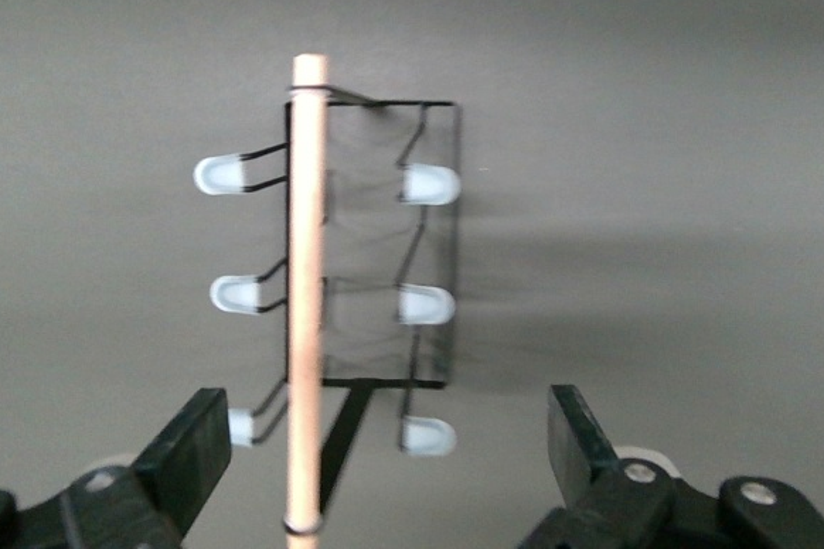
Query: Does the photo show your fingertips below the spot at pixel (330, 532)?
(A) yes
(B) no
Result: B
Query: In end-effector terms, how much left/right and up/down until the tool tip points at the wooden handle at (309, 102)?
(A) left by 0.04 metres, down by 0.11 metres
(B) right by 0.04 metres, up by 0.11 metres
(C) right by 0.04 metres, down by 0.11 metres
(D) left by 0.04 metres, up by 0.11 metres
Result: D
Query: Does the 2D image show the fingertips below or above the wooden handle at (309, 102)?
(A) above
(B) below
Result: B
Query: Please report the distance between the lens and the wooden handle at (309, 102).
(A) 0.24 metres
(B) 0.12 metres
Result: A
